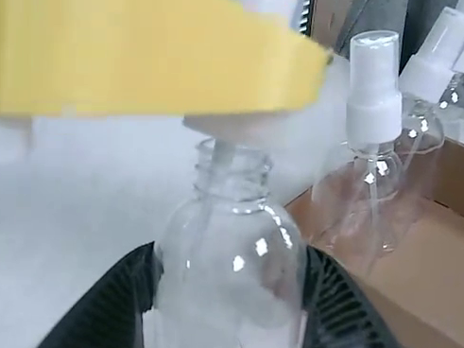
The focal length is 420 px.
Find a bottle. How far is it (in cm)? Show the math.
Location: (231, 254)
Edge pixels: (160, 279), (303, 282)
Apparent size = sqrt((303 - 160)^2 + (282 - 279)^2) = 143 px
Physical size: about 4.1 cm
Depth = focal length * physical size / apparent size = 420 * 4.1 / 143 = 12.0 cm
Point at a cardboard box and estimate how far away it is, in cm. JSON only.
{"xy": [451, 290], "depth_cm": 24.7}
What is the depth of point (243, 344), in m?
0.124
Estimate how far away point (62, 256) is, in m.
0.261
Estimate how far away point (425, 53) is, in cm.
20.0
